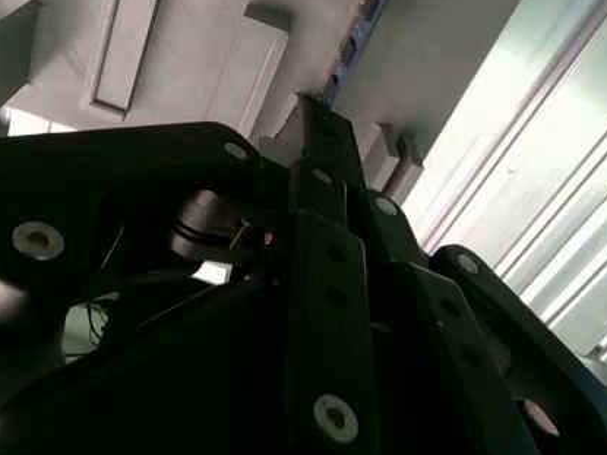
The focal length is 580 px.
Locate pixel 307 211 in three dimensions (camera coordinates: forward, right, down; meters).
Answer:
(0.103, 0.001, -0.003)

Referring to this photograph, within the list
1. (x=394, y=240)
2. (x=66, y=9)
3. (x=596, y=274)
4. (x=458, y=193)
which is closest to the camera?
(x=394, y=240)

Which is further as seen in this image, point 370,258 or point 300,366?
point 370,258

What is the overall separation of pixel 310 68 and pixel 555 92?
0.321 ft

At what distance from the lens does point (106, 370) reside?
0.215 ft

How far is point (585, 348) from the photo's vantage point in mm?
316

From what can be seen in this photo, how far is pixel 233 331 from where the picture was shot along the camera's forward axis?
0.260ft

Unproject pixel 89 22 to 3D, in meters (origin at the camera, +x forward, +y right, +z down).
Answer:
(0.205, -0.079, -0.076)

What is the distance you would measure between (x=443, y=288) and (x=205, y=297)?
0.135 feet

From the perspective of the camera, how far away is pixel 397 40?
210 millimetres

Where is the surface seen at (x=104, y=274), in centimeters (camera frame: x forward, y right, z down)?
(9.3, -3.2, 0.8)

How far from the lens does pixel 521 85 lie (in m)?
0.23

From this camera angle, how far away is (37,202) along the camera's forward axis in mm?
78

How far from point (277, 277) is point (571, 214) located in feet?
0.70

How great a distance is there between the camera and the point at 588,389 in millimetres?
99

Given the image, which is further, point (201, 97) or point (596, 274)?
point (596, 274)

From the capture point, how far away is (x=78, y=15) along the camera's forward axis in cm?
20.3

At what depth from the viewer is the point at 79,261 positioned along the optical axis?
2.88 inches

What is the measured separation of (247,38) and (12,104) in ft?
0.34

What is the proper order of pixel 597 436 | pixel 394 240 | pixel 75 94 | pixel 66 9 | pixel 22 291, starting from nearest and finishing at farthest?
pixel 22 291 → pixel 597 436 → pixel 394 240 → pixel 66 9 → pixel 75 94

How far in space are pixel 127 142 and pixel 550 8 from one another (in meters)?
0.18

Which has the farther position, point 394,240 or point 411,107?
point 411,107

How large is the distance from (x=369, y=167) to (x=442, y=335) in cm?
14.9
